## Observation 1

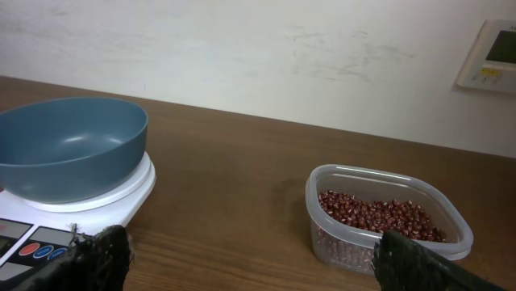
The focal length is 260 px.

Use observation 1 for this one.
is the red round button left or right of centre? left
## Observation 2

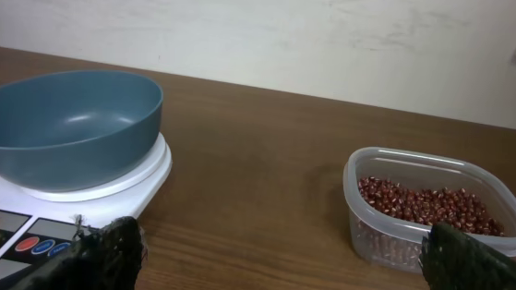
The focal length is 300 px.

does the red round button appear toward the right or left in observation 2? left
